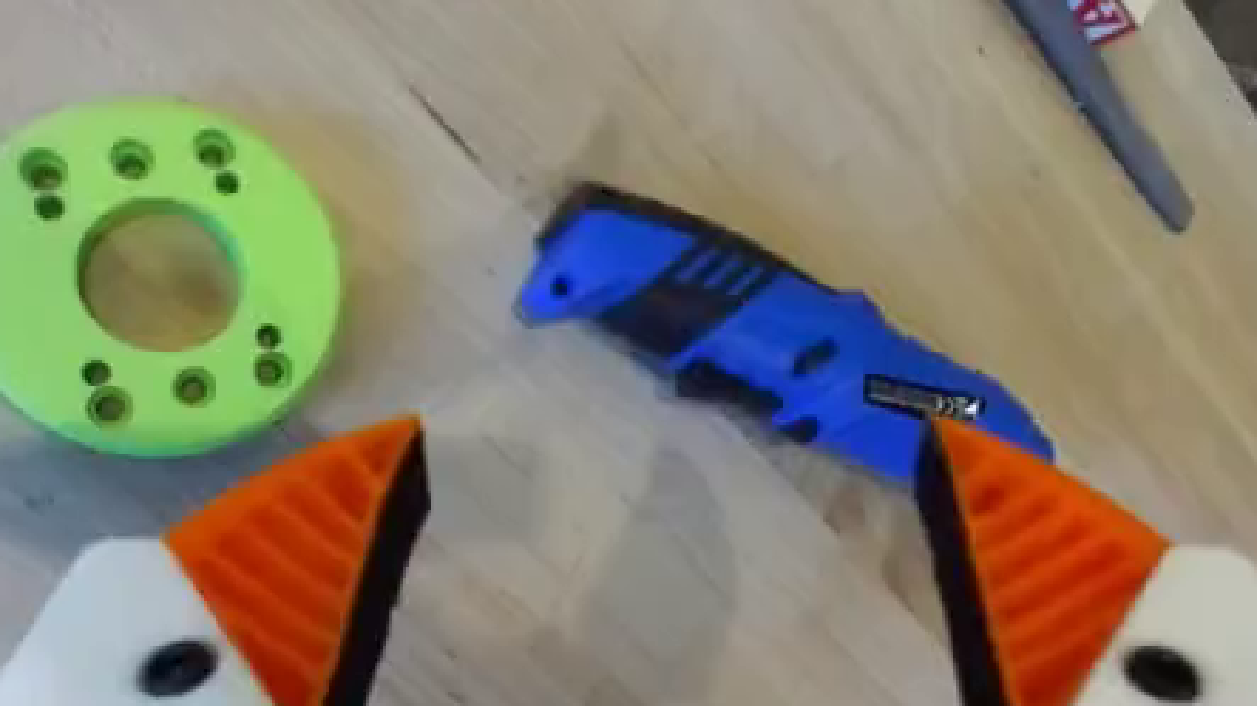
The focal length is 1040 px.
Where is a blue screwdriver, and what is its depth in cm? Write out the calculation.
Location: (784, 350)
Edges: (760, 421), (825, 286)
Size in pixels = sqrt((825 - 760)^2 + (421 - 286)^2) = 150 px
Actual size: about 4.7 cm
Depth = focal length * actual size / size in pixels = 1040 * 4.7 / 150 = 32.6 cm
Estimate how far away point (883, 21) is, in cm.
39.8
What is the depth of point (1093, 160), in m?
0.45
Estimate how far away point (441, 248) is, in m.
0.31
